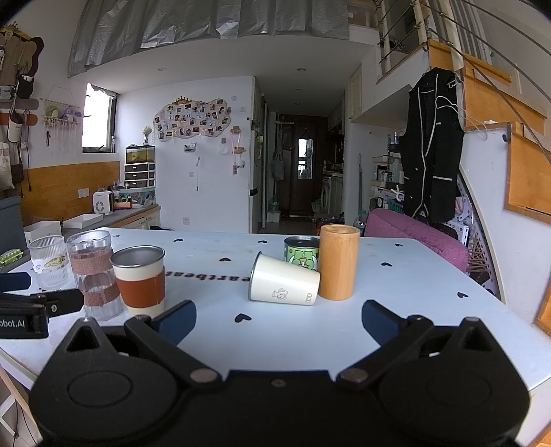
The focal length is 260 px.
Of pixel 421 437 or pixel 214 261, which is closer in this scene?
pixel 421 437

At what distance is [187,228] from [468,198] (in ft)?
8.944

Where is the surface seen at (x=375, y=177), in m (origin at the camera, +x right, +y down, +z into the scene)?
(0.806, -0.529, 2.050)

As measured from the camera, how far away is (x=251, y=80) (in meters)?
2.346

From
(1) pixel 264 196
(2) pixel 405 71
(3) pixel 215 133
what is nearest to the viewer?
(2) pixel 405 71

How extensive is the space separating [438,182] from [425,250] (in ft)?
1.076

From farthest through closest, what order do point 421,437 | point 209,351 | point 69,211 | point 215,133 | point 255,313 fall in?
1. point 215,133
2. point 69,211
3. point 255,313
4. point 209,351
5. point 421,437

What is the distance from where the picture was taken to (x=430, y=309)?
0.379 metres

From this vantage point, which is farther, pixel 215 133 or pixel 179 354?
pixel 215 133

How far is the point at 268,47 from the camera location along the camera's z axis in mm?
1624

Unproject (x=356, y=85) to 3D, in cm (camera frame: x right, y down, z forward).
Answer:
(70.5, -145.0, 202.7)

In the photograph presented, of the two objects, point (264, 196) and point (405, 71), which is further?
point (264, 196)

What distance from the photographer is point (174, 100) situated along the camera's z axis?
94.50 inches

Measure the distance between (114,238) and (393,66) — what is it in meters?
1.794

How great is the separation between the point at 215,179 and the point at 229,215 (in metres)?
0.426

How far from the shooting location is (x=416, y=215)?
1.028 meters

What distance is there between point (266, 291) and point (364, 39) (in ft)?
6.354

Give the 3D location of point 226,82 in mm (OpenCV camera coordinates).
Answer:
(-593, -1687, 2351)

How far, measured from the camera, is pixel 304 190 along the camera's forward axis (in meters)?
4.687

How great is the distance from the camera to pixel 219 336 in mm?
318

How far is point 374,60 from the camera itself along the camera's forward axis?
1.477 metres

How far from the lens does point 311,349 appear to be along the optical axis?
0.988 feet

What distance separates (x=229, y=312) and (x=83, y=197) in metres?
2.606
